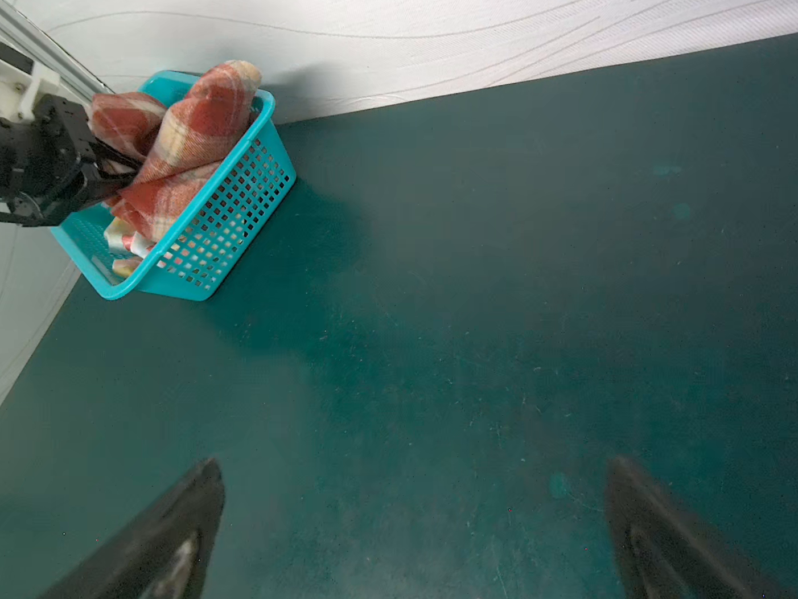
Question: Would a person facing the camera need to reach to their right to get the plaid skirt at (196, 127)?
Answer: Yes.

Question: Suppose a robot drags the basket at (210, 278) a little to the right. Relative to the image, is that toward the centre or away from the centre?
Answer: Toward the centre.

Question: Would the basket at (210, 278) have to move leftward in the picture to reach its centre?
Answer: No.

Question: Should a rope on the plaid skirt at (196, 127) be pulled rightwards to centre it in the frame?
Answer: Yes.

